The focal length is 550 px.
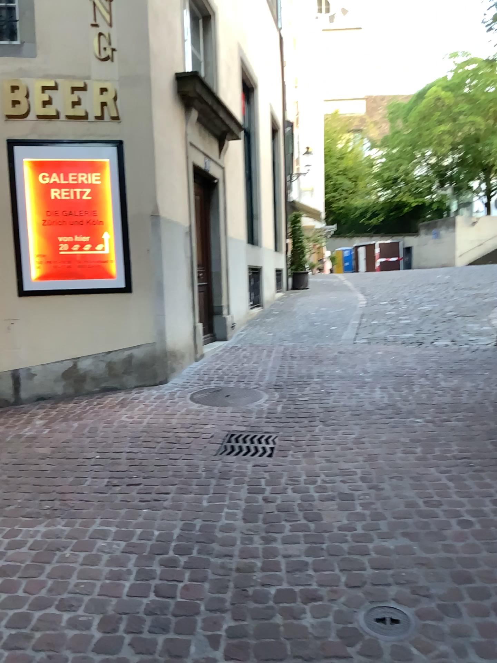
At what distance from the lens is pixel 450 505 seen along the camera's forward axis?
2.78 meters

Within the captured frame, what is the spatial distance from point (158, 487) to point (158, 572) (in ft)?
2.90

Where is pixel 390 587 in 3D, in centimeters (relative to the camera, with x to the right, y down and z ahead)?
(56, 102, 214)

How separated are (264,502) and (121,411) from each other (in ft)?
7.26

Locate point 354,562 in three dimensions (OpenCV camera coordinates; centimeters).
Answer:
(45, 100, 233)

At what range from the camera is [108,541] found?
2535mm

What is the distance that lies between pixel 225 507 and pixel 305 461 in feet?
2.62

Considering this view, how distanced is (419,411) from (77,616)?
3.05m

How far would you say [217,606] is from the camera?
208 cm

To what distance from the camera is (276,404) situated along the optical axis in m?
4.84

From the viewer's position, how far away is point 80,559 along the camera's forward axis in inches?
93.4

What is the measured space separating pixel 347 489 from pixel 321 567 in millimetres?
787

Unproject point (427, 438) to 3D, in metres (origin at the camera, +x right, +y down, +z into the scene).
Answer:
(1.22, 0.77, 3.75)

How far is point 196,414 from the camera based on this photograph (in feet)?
15.4

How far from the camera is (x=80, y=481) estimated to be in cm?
324

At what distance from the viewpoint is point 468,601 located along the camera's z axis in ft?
6.70

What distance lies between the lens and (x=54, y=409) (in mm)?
4977
